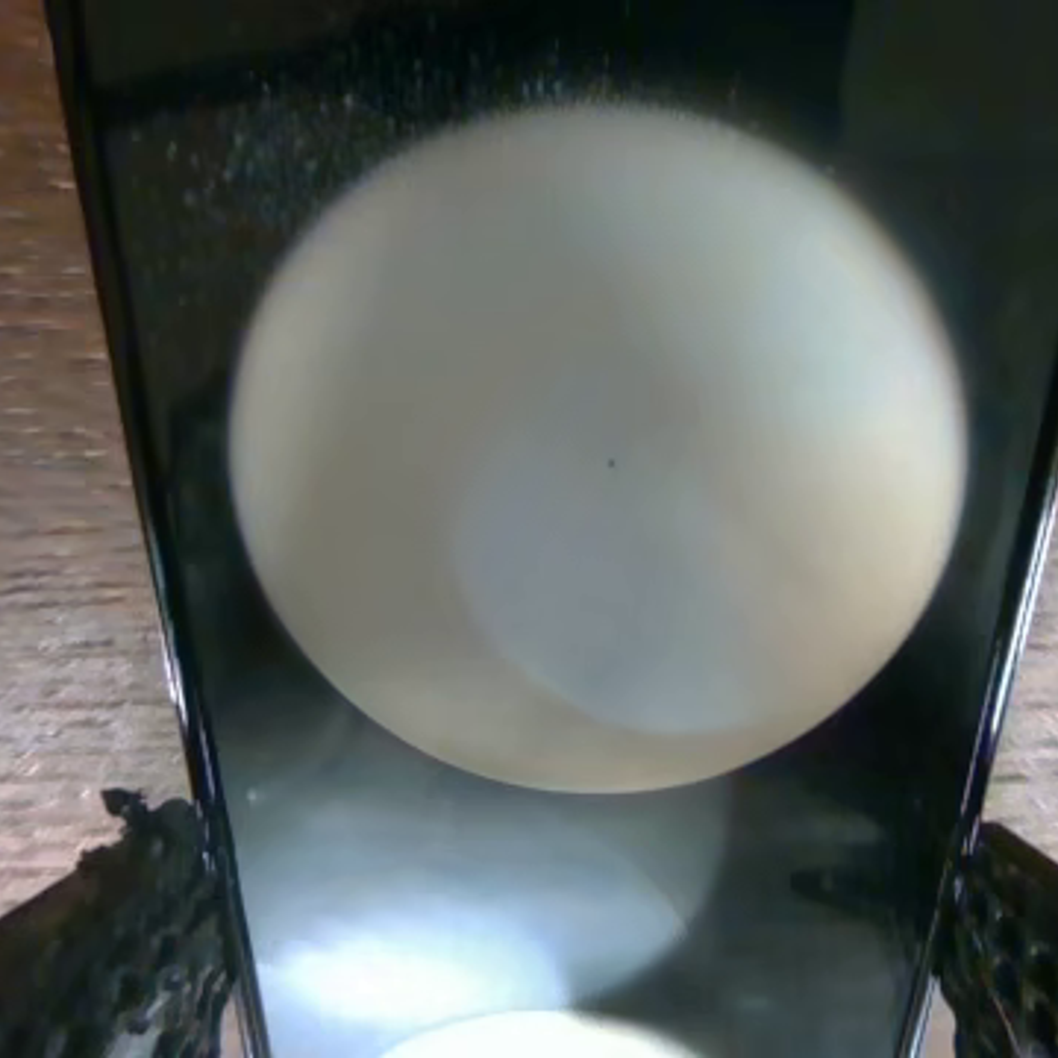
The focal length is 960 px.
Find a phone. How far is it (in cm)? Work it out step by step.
Location: (601, 504)
Edge pixels: (148, 529), (1047, 529)
Span in pixels = 1047 − 148 = 899 px
Real span ≈ 7.8 cm
Distance from the camera = focal length × real span ÷ span in pixels = 960 × 7.8 ÷ 899 = 8.3 cm
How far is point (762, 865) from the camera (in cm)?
9.2
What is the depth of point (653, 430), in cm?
7.4
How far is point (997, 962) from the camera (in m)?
0.08
